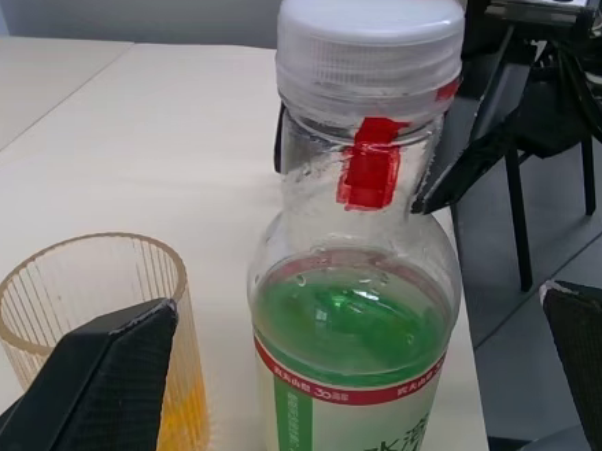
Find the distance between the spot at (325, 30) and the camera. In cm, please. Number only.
10.5
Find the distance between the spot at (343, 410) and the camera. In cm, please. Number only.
15.8
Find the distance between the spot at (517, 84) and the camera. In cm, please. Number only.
16.9
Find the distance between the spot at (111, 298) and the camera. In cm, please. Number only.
23.0
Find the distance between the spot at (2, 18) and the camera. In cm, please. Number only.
92.4
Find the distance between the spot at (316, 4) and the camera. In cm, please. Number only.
11.2
